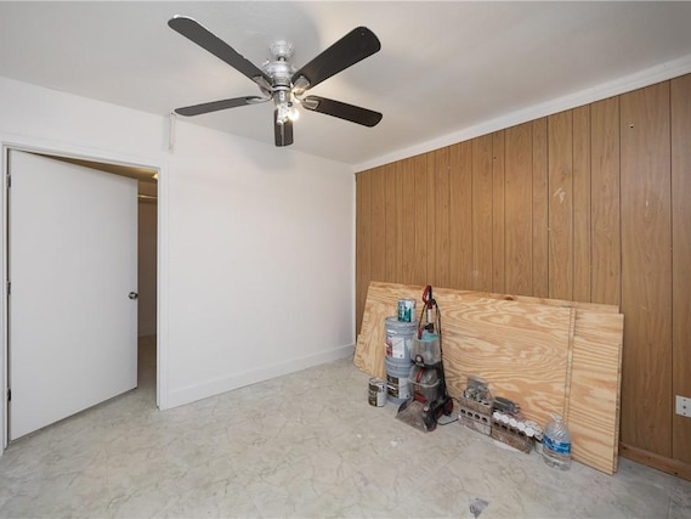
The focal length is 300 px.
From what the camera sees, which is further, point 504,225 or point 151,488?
point 504,225

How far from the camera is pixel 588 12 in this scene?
1.51m

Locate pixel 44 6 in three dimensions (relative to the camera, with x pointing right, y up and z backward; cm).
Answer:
(-142, 119, -135)

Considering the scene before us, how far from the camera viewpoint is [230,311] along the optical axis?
2.93 meters

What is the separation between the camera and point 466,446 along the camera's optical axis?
214 cm

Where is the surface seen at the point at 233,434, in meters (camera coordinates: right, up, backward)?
(-0.85, -1.31, -2.21)

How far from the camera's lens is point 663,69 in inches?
76.9

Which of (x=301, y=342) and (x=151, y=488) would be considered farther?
(x=301, y=342)

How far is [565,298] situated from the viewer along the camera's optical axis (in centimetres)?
236

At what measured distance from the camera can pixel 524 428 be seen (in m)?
2.10

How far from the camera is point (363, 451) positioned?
2.06m

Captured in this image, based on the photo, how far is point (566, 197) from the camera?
7.75 feet

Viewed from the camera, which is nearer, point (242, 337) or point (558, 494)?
point (558, 494)

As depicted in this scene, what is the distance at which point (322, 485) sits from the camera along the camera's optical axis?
1.75 m

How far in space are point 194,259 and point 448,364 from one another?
250 cm

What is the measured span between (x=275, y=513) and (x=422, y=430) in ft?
3.99

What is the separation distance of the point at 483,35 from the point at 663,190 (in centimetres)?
153

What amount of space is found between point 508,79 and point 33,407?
13.5 ft

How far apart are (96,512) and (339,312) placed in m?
2.74

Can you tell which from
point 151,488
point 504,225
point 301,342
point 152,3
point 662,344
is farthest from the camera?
point 301,342

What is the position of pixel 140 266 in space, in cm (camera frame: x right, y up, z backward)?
(-332, -12, -469)

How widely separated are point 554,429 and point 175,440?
2605 millimetres

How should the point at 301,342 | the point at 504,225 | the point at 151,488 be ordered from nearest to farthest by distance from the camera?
the point at 151,488 → the point at 504,225 → the point at 301,342
